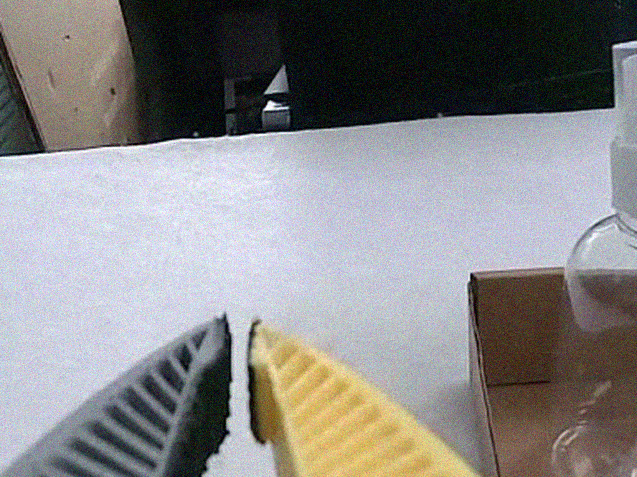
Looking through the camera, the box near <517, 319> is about 11.3 inches away.
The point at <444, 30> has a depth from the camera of 24.4 inches.
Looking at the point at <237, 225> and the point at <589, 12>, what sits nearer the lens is the point at <237, 225>.
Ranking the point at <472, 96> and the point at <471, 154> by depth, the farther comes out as the point at <472, 96>.
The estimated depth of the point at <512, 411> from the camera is 11.7 inches.
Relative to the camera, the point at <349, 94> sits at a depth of 26.3 inches.
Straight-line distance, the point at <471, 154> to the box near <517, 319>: 7.9 inches.
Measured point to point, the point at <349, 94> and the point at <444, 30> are 4.0 inches apart.
